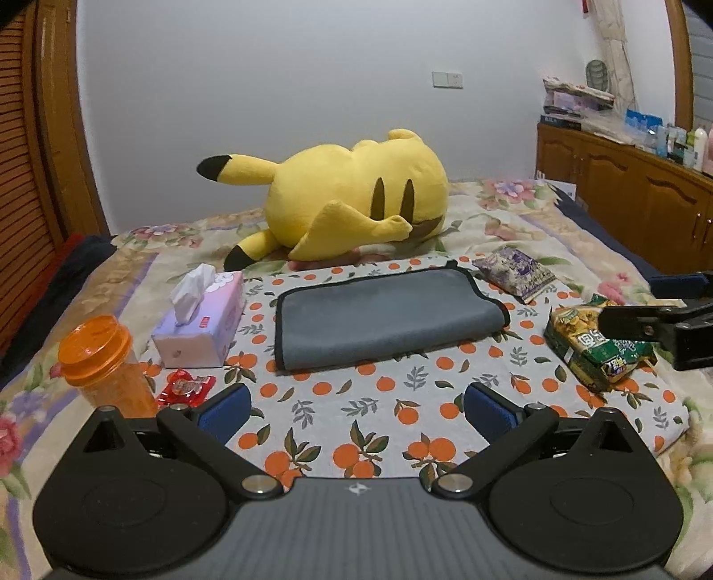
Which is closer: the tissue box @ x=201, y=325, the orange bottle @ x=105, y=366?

orange bottle

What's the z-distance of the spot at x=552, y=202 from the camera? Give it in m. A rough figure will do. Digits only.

0.89

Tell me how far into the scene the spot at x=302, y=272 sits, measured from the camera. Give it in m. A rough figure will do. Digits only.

0.58

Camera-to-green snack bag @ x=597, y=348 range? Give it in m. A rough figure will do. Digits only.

0.32

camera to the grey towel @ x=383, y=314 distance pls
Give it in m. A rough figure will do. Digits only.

0.44

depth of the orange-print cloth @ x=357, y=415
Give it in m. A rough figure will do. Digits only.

0.32

